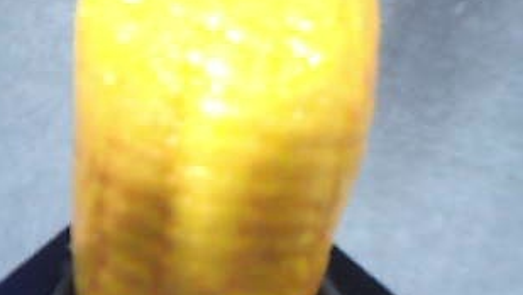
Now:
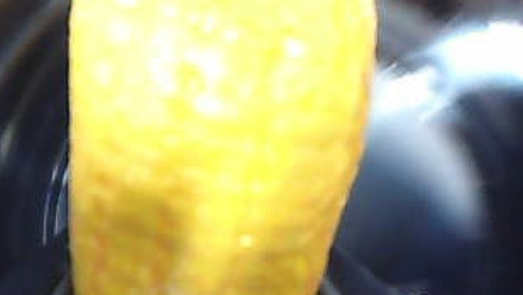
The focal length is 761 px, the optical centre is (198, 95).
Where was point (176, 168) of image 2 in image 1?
moved
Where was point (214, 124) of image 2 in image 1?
moved
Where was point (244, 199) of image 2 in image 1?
moved
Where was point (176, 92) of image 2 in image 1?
moved
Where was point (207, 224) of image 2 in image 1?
moved
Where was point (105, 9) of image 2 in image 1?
moved
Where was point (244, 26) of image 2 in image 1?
moved
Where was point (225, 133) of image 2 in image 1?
moved
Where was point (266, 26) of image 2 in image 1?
moved
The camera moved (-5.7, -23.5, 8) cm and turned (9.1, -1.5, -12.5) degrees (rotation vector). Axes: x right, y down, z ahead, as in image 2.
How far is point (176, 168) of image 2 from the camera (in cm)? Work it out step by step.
In image 1: it moved, so can't triangulate
Depth ≈ 8.8 cm
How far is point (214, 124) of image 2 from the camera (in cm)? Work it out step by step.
In image 1: it moved, so can't triangulate
Depth ≈ 8.6 cm
